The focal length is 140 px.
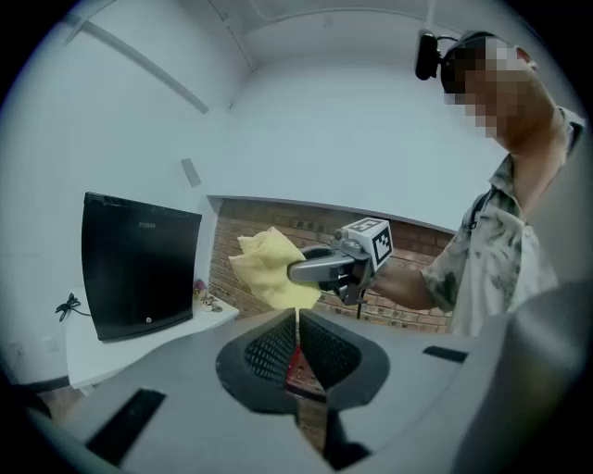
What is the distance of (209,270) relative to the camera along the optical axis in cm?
108.0

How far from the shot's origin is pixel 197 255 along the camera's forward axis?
0.970 metres

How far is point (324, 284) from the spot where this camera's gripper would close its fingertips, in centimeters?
13.8

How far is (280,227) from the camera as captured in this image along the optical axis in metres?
0.907

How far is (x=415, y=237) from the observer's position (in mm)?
639

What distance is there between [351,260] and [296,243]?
0.665 meters

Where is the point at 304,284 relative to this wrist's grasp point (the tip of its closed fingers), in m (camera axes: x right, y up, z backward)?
(0.003, -0.019, -0.096)

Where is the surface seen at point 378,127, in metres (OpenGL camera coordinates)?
(0.470, 0.636, -0.619)

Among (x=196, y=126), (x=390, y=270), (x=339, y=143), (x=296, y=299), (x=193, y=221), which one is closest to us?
(x=296, y=299)

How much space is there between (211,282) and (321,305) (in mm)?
925

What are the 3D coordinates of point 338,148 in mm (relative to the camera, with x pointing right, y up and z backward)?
(229, 488, -681)

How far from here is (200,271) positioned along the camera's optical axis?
3.261 ft

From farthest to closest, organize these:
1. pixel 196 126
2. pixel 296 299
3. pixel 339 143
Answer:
1. pixel 196 126
2. pixel 339 143
3. pixel 296 299

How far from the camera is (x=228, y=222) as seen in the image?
1.047 m

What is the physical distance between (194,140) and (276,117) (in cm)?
67.4

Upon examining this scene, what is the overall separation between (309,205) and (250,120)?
856mm

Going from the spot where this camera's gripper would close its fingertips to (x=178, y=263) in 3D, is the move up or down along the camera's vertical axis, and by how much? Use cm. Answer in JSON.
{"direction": "down", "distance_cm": 4.8}

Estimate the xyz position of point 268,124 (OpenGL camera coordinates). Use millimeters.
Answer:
(-205, 808, -836)

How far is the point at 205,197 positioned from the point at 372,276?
3.853 ft

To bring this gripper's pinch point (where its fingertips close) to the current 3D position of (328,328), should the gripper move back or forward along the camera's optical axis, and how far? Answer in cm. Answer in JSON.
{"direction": "back", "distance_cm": 3.5}

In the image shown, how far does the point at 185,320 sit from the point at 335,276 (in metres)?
0.694

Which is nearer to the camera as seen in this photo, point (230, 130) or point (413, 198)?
point (413, 198)

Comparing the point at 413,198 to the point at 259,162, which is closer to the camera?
the point at 413,198

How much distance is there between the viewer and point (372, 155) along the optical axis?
62.8cm

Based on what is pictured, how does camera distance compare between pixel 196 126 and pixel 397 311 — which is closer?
pixel 397 311

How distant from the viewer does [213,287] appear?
41.57 inches

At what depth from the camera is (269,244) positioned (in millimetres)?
171
